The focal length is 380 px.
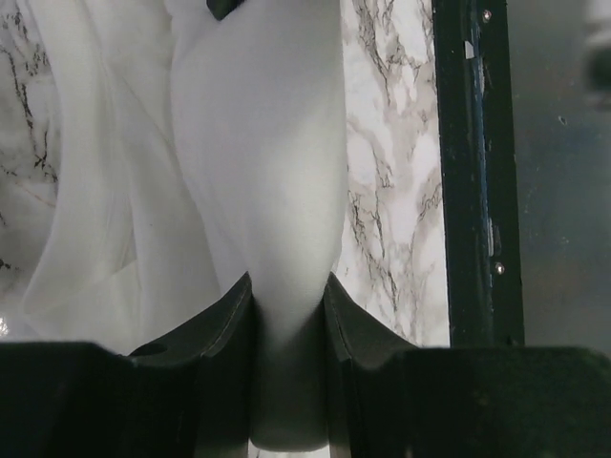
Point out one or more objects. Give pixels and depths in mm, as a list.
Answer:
- t-shirt (258, 143): 122 mm

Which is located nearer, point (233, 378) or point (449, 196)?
point (233, 378)

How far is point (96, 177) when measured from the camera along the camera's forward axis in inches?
6.25

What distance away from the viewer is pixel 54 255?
0.489ft

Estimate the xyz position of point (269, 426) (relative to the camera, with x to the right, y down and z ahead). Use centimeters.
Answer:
(-1.2, 6.0, 11.5)

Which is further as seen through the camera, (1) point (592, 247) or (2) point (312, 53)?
(1) point (592, 247)

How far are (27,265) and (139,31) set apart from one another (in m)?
0.113

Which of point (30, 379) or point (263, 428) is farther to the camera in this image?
point (263, 428)

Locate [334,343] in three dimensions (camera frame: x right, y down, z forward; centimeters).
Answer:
(0.6, 2.3, 7.9)

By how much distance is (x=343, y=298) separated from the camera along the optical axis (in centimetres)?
11.1

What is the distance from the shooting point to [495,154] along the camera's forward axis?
35.9cm

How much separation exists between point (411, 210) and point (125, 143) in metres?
0.202

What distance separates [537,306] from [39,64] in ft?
1.538

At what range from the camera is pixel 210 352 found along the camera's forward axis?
0.071 m

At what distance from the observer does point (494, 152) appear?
35.7 centimetres

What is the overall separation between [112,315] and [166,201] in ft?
0.183

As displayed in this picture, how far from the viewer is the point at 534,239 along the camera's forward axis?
40.7 centimetres

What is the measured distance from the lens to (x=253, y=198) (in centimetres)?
12.1
